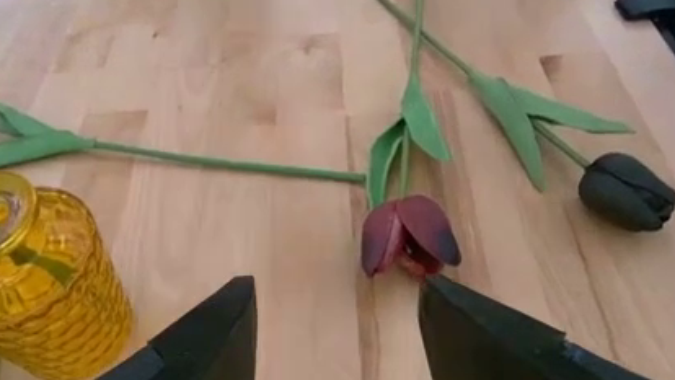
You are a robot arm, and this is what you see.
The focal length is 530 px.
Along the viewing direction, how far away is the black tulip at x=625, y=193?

10.5 inches

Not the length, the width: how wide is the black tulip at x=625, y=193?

1.2 inches

